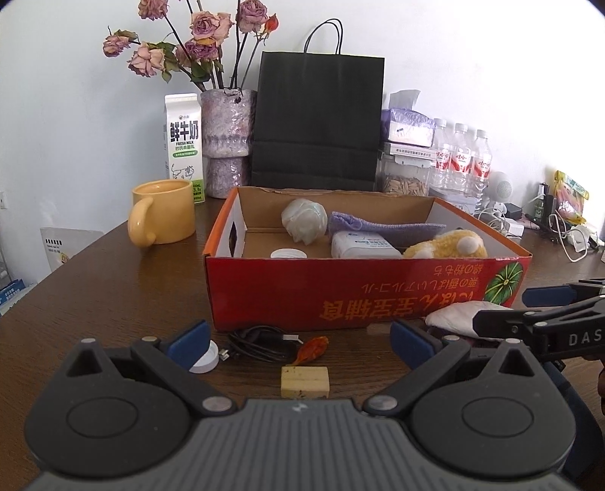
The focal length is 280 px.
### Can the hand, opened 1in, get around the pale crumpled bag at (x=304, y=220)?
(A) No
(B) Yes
(A)

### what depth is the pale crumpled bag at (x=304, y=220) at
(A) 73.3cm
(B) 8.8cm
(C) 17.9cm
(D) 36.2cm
(D)

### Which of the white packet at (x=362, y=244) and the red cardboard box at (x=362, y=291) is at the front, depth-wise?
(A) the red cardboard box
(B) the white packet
(A)

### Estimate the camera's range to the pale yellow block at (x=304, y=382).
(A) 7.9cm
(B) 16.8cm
(B)

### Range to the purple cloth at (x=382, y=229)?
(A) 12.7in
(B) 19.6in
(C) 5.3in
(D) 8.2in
(A)

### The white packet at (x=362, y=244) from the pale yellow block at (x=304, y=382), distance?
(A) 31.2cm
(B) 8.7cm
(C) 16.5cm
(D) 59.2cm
(C)

